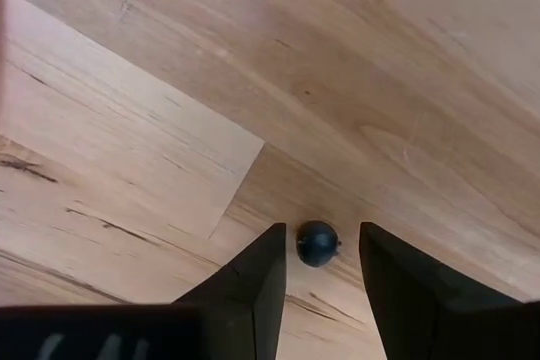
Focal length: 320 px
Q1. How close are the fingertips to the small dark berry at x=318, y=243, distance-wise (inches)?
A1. 0.2 inches

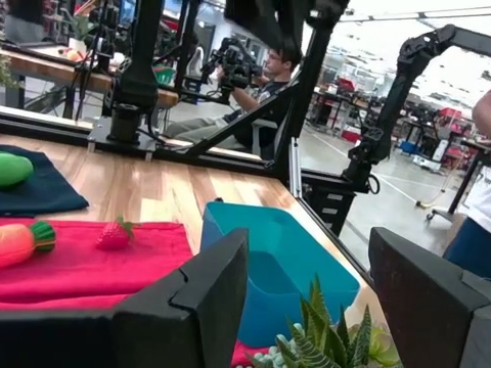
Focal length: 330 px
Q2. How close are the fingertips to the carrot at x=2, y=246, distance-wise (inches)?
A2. 13.2 inches

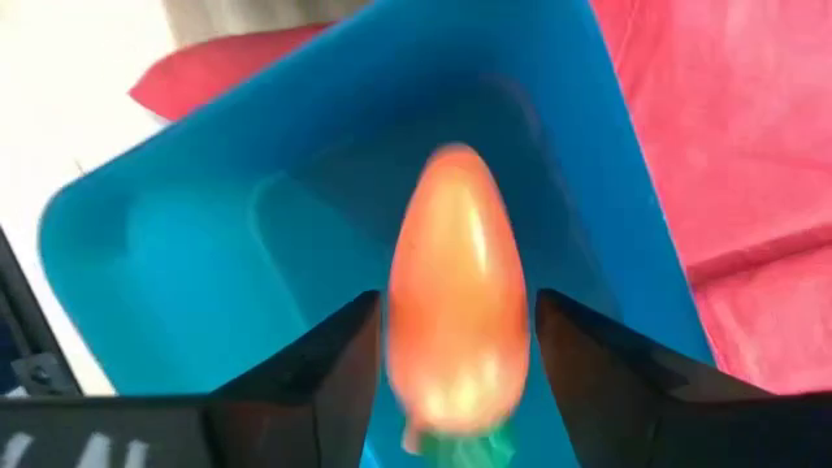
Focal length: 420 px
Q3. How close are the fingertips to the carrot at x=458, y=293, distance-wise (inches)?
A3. 0.6 inches

